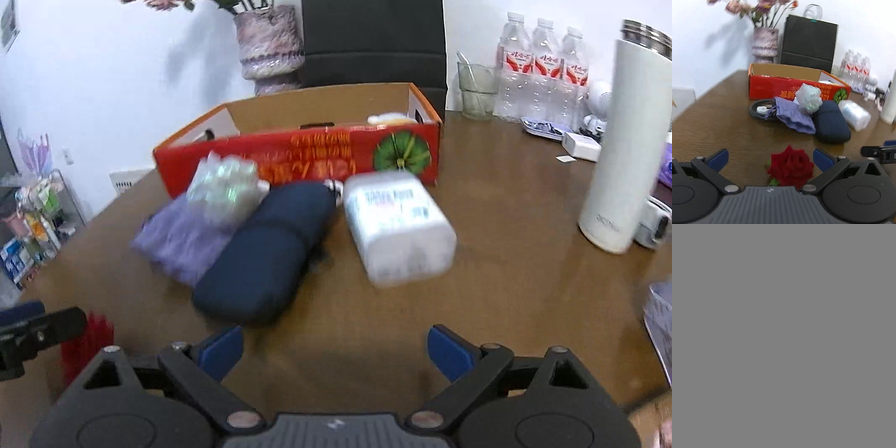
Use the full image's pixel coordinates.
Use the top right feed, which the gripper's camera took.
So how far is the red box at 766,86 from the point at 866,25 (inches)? Looks like 29.5 inches.
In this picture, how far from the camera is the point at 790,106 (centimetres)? Estimated at 27.2 centimetres.
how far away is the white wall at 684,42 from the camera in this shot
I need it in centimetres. Close to 59.3 centimetres.
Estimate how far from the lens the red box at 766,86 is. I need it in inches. Roughly 13.2 inches.
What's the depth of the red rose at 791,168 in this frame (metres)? Depth: 0.142 metres.
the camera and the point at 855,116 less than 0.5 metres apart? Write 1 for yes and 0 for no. 1
